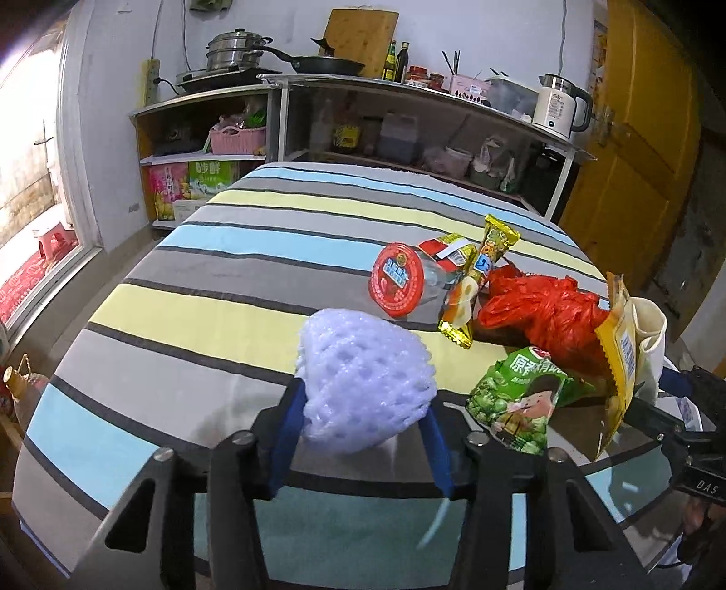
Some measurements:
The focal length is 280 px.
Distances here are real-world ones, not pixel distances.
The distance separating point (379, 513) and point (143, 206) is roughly 147.7 cm.
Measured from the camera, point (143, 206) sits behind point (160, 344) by 82.9 cm.
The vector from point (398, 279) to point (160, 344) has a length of 15.4 cm.
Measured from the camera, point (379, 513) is 9.3 cm away.
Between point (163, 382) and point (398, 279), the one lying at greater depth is point (398, 279).
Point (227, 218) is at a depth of 25.9 cm.
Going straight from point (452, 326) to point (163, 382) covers 17.6 cm.
